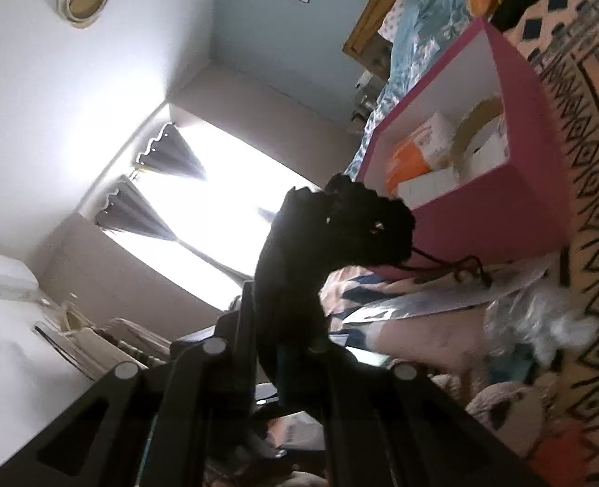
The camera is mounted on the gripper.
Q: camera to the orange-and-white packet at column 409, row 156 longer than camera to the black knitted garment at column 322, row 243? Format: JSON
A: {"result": true}
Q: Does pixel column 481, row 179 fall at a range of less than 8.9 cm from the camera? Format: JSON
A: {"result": false}
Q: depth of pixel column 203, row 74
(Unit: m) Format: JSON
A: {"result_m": 2.63}
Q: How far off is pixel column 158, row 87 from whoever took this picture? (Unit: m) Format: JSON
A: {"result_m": 2.14}
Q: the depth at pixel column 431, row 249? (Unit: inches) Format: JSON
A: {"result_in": 10}
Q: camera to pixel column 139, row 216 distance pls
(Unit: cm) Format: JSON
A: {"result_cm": 241}
